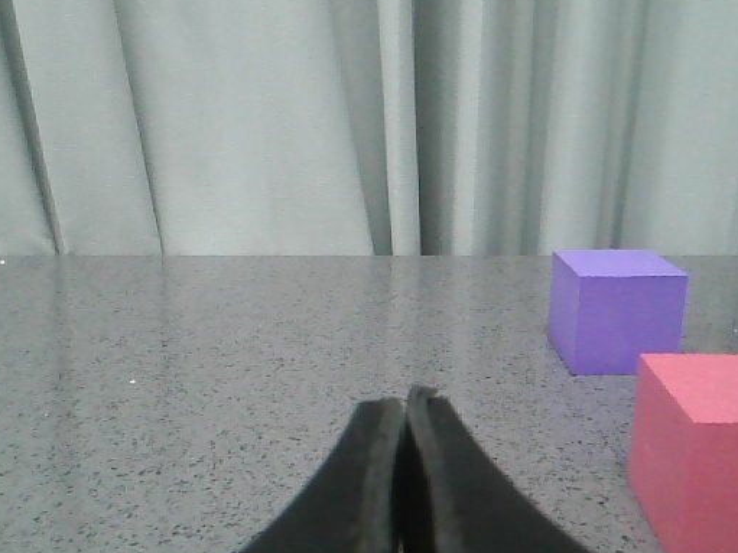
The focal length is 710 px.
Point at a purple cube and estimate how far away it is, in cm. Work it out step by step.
Location: (617, 299)
Opposite edges: (549, 311), (683, 311)
Apparent size = 683 - 549 = 134 px
Real size ~ 8.1 cm
Depth = focal length * real size / apparent size = 710 * 8.1 / 134 = 42.9 cm
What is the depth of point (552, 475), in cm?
31.1
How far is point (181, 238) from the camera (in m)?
0.675
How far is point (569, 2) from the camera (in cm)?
62.3
